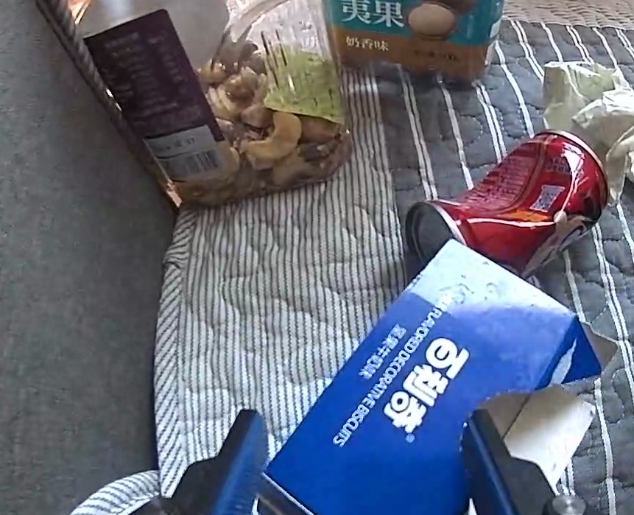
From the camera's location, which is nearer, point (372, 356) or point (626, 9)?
point (372, 356)

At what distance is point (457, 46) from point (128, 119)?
0.16 m

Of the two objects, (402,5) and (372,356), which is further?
(402,5)

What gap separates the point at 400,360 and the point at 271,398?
0.09 m

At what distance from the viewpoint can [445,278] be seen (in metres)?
0.12

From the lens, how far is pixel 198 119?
0.18 meters

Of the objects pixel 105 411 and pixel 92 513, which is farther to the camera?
pixel 105 411

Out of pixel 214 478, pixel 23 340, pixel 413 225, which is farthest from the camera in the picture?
pixel 413 225

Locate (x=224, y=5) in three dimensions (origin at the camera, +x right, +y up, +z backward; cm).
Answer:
(-3.4, 9.0, -14.1)

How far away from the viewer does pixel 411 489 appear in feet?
0.32

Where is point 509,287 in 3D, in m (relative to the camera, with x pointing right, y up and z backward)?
(0.054, -0.008, -0.120)

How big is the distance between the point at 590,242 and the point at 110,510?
24.1 centimetres

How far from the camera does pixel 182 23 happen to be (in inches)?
5.46

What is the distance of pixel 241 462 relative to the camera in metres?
0.09

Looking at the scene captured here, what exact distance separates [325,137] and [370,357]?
0.420ft

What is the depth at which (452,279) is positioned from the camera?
123mm

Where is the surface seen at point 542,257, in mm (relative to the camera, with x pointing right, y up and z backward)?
(86, 2, -159)

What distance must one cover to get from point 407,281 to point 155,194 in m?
0.12

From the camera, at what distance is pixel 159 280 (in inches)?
7.87

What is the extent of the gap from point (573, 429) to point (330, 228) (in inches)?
5.50

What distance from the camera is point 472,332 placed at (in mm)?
115

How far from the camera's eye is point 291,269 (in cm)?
20.8

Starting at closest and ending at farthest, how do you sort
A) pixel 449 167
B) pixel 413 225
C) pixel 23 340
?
pixel 23 340 → pixel 413 225 → pixel 449 167
